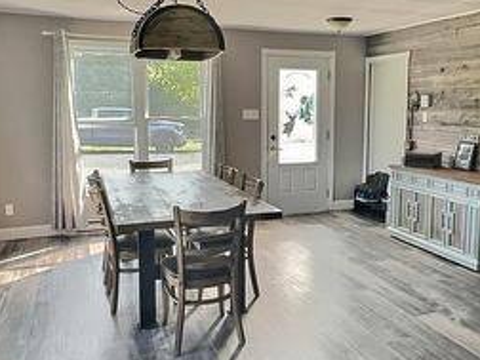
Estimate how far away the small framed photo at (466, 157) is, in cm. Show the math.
Edge pixels: (466, 139), (466, 170)
True size ≈ 30.7 cm
Apparent size = 170 − 139 = 31 px
Focal length ≈ 520 px
Distance = focal length × true size / apparent size = 520 × 30.7 / 31 = 515.0 cm
